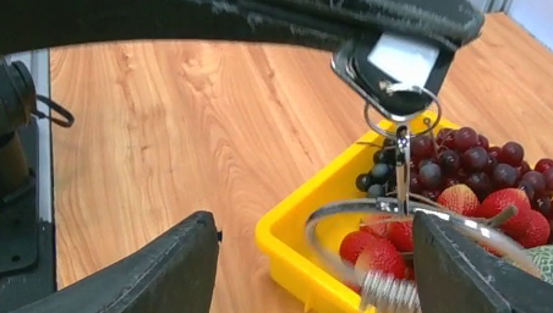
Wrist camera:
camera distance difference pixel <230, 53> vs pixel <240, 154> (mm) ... 143
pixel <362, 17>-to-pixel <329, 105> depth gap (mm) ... 515
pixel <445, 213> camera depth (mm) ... 396
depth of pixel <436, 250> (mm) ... 122
